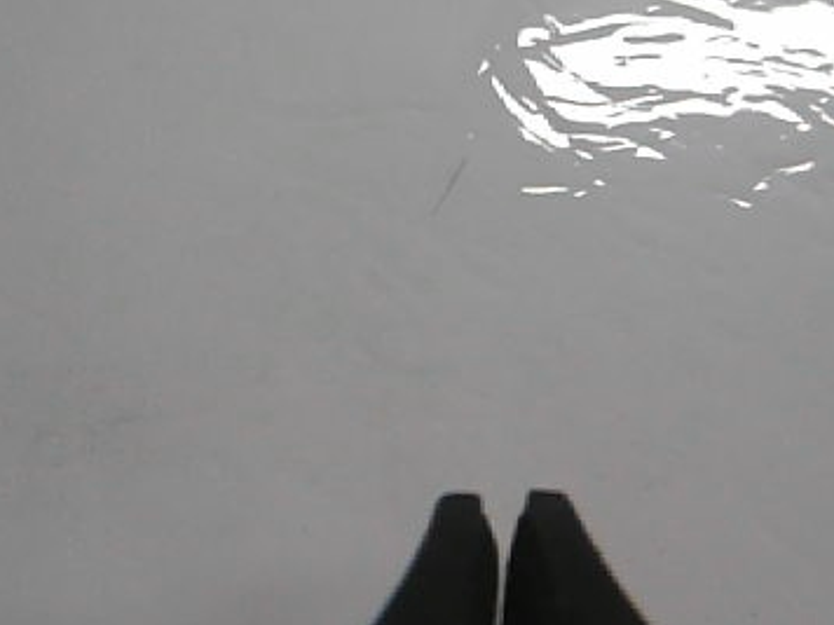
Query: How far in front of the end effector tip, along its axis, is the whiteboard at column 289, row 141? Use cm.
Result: 19.6 cm
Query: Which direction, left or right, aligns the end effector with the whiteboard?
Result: Left
